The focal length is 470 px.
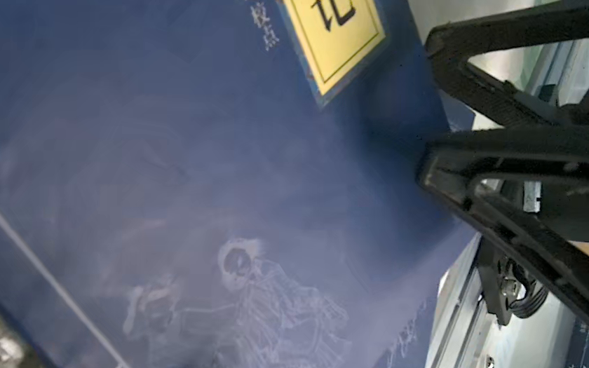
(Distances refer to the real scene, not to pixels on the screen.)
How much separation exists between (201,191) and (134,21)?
1.35 inches

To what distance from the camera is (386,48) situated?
13.4cm

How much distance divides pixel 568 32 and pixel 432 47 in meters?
0.039

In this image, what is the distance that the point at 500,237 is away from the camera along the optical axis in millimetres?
135

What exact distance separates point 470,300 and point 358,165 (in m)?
0.209

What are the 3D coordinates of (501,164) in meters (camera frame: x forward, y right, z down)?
(0.125, 0.052, -0.004)

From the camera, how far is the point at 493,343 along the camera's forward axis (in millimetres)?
344

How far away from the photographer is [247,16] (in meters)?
0.103

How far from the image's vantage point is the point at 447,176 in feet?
0.427

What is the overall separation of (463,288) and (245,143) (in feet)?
0.751

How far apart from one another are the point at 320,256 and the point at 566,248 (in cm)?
6.5

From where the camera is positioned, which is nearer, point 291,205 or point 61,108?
point 61,108

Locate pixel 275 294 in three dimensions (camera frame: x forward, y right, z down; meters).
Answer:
(0.117, -0.005, 0.026)

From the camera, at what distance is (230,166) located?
0.105 meters

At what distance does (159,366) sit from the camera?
0.319 ft

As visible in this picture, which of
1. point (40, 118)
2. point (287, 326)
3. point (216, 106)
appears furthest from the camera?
point (287, 326)

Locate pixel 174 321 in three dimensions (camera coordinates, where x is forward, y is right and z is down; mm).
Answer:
(99, -26, 28)

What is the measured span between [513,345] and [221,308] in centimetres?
35.3

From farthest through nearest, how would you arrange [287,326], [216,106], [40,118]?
[287,326]
[216,106]
[40,118]

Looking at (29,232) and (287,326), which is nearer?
(29,232)

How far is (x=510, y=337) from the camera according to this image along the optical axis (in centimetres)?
38.1

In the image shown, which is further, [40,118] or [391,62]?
[391,62]

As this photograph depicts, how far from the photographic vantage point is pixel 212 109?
3.93 inches
